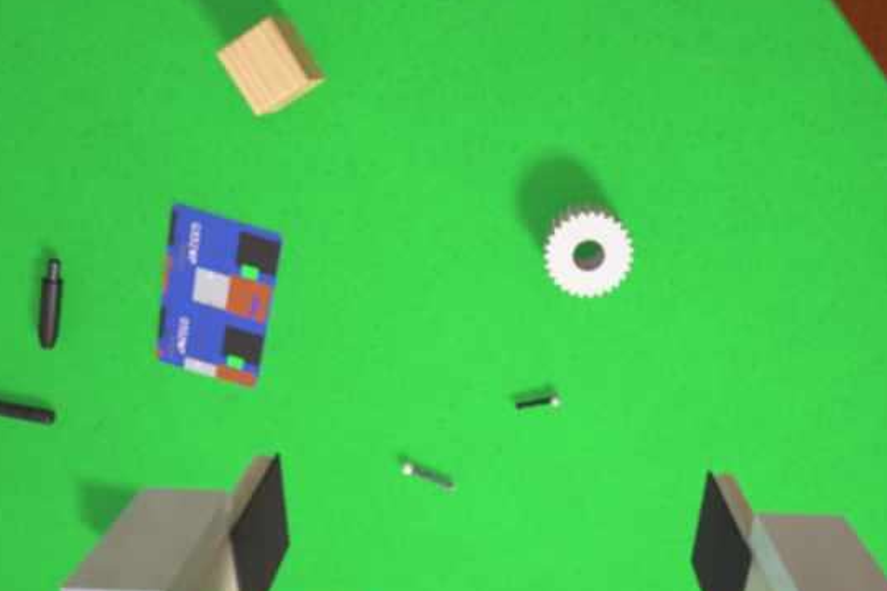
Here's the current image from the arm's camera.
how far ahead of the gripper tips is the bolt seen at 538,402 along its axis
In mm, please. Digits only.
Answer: 187
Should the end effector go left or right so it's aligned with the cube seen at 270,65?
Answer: left
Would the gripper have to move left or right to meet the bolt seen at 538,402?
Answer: right
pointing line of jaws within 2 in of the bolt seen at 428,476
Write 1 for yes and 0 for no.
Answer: 0
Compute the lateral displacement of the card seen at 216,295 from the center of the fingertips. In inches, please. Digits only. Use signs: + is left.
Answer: 5.6
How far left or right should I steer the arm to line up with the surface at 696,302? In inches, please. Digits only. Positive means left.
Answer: -3.7
